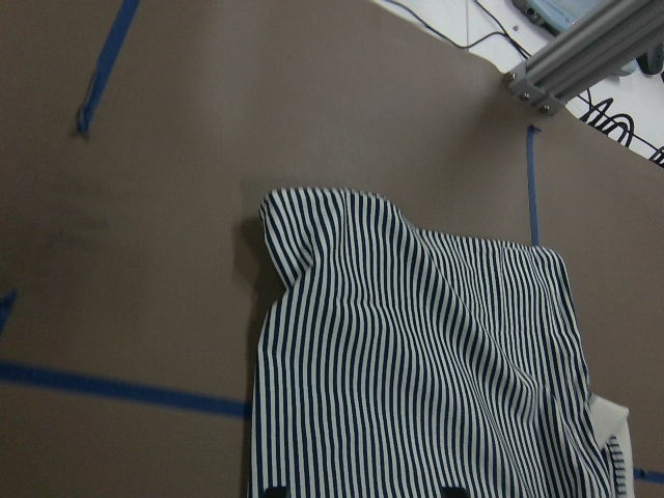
depth reading for point (135, 156): 30.7 cm.
depth reading for point (76, 324): 26.0 cm.
depth reading for point (468, 311): 39.1 cm.
depth reading for point (608, 58): 46.4 cm.
depth reading for point (329, 25): 43.1 cm.
depth reading for point (605, 198): 55.4 cm.
